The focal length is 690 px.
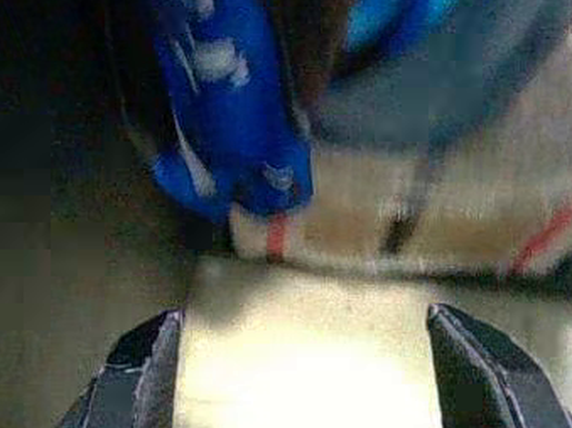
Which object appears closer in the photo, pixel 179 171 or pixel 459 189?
pixel 179 171

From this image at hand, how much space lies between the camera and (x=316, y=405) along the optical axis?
674mm

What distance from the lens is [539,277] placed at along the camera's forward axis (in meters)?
0.725

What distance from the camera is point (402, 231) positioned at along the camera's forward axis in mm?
663

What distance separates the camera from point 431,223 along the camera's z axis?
63.0 cm

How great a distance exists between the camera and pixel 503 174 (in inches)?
21.25

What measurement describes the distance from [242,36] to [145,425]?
22.4 cm

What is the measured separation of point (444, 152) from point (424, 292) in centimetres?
23.2

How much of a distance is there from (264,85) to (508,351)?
23.2 cm

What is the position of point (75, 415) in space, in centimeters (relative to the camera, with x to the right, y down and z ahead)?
(-2.7, 2.6, 8.4)

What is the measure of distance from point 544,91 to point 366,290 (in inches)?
11.36

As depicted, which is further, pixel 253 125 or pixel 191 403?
pixel 191 403

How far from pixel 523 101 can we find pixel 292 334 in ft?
1.070

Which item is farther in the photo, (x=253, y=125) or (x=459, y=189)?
(x=459, y=189)

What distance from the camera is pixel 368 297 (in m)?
0.713

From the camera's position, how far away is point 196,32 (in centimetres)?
28.1

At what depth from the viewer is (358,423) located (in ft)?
2.191

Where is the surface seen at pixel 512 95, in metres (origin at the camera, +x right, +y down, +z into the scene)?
(0.145, -0.076, 0.466)

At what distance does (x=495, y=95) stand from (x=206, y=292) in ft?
1.241

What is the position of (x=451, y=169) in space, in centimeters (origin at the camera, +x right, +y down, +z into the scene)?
(12.4, -3.3, 54.0)

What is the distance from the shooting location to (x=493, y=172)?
0.539 metres
